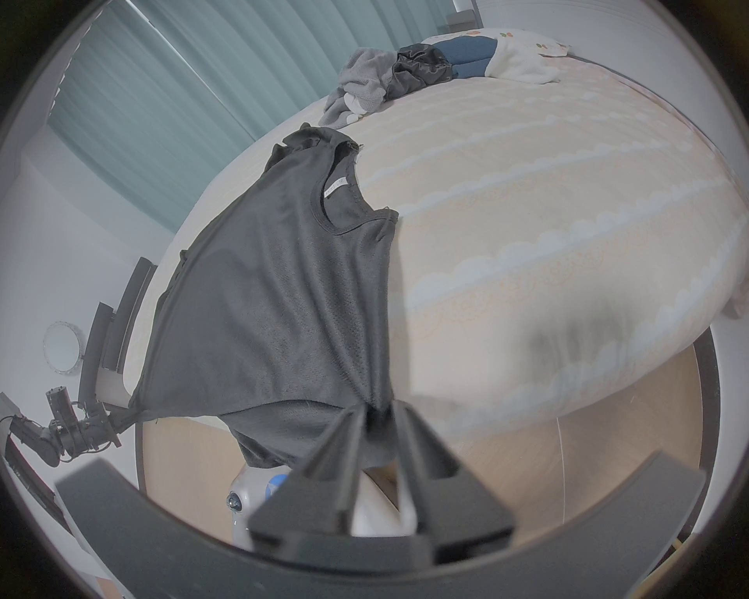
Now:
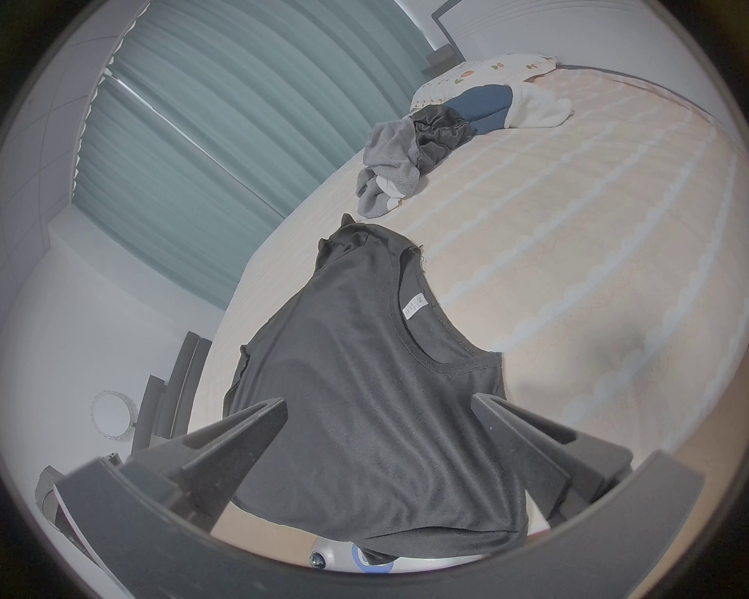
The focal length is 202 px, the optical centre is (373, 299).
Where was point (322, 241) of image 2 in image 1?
[276, 146]
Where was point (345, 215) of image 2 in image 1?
[304, 124]
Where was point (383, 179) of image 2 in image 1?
[350, 96]
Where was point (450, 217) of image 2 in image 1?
[398, 126]
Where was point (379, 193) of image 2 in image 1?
[344, 110]
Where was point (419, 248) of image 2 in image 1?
[358, 146]
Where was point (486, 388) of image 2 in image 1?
[374, 243]
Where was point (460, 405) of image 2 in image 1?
[345, 258]
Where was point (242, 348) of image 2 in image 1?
[182, 252]
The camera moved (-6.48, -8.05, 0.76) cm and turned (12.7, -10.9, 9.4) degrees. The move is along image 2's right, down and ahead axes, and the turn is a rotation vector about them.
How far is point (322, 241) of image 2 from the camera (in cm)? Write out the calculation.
In image 1: (276, 146)
Lens distortion: too large to triangulate
Estimated depth ~ 42.9 cm
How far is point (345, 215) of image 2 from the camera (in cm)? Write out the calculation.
In image 1: (304, 124)
Lens distortion: too large to triangulate
Estimated depth ~ 41.8 cm
